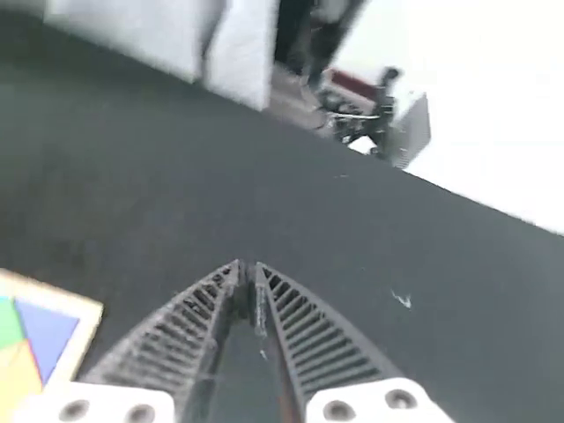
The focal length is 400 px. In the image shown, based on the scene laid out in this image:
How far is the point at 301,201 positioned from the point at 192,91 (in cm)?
17.7

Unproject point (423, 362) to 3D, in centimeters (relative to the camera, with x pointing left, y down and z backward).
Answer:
(-12.8, 13.8, -35.2)

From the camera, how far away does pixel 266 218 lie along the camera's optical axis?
385 mm

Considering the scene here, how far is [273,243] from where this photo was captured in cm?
37.2

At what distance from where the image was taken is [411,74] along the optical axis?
1435 millimetres

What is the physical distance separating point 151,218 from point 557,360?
0.42 m

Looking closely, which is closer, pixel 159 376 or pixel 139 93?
pixel 159 376

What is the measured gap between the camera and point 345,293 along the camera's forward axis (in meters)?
0.37

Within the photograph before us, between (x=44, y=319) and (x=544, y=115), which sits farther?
(x=544, y=115)

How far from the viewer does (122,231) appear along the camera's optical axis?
0.34m

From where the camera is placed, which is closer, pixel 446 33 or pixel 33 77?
pixel 33 77

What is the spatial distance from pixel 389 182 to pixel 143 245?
28.0 cm

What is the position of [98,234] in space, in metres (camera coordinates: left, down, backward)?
(0.146, 0.024, -0.328)

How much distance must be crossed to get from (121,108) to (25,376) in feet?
0.84

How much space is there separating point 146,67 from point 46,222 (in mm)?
213

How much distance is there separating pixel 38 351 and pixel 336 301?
0.759 ft

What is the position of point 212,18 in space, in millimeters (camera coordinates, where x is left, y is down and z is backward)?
(80, -232, -499)

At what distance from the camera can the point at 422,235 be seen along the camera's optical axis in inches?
17.10

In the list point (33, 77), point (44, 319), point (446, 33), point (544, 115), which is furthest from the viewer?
point (446, 33)

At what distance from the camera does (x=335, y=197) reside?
42.6cm

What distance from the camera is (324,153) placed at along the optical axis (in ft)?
1.50

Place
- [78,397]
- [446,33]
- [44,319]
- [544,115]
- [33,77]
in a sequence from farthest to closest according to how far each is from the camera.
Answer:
[446,33]
[544,115]
[33,77]
[44,319]
[78,397]

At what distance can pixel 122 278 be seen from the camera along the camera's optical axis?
314 millimetres
